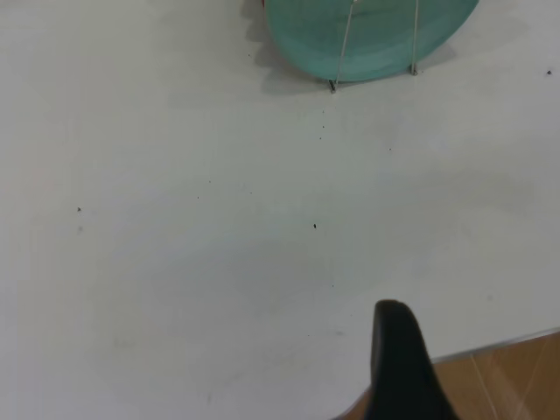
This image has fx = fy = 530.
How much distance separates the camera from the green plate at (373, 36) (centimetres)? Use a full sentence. In this image, the depth of the green plate at (373, 36) is roughly 53.9cm.
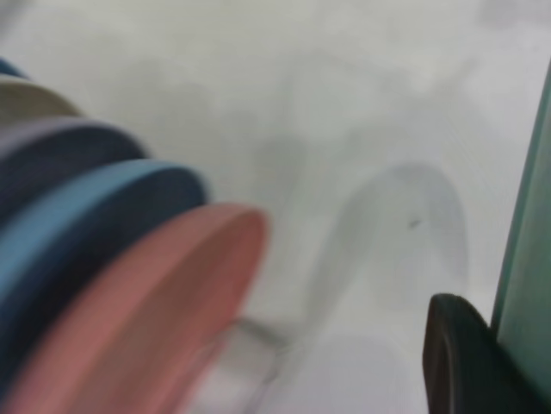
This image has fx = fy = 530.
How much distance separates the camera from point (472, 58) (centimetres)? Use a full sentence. In this image, the depth of point (472, 58) is roughly 41.7cm.
